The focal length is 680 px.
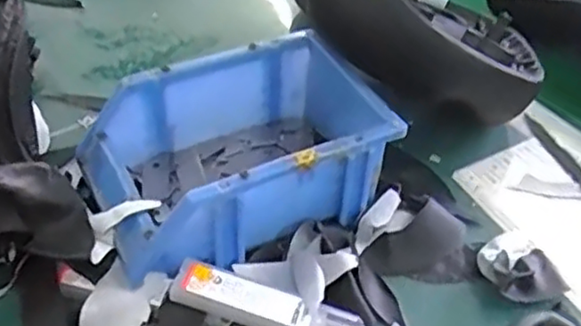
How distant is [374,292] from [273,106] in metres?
0.168

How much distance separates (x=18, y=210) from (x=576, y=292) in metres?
0.337

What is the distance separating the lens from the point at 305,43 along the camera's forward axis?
48.7 cm

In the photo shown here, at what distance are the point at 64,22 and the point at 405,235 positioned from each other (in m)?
0.396

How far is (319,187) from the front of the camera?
430 millimetres

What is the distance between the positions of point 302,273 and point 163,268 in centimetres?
8.2

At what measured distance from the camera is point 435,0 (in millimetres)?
568

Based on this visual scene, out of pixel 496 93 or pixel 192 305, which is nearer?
pixel 192 305

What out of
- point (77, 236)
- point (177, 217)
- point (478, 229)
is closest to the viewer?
point (177, 217)

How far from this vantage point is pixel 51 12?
25.36 inches

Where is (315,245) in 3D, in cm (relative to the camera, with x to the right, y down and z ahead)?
(1.6, 5.1, 42.1)

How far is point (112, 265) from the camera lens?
40.4cm

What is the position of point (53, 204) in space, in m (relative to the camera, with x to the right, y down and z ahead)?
(-0.136, 0.024, 0.393)

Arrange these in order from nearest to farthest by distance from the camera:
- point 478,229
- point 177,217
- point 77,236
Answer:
1. point 177,217
2. point 77,236
3. point 478,229

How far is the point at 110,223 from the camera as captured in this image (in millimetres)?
400

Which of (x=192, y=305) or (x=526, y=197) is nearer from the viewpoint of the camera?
(x=192, y=305)

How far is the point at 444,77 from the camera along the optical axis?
1.476 feet

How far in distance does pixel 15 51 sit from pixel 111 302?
0.559 feet

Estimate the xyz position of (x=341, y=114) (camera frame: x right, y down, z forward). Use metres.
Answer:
(0.036, -0.034, 0.475)

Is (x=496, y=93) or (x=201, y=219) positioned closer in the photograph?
(x=201, y=219)

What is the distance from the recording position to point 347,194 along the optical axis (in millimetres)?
434

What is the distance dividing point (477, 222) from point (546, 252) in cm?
4.8

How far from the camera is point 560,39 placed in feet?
2.146
